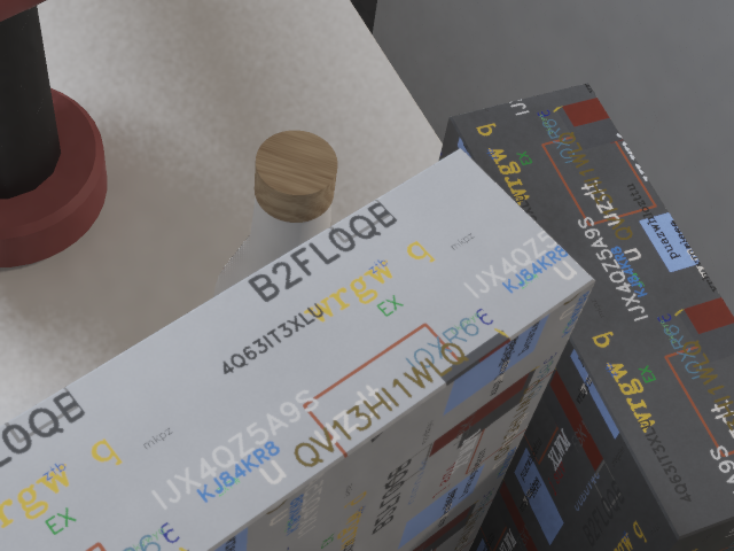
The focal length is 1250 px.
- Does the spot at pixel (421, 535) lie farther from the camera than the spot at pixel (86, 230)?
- no
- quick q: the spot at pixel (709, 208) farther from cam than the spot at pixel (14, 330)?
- yes
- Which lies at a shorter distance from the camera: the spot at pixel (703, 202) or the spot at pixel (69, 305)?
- the spot at pixel (69, 305)
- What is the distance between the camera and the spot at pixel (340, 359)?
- 0.330 m
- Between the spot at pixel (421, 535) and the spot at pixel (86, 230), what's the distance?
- 0.332 m
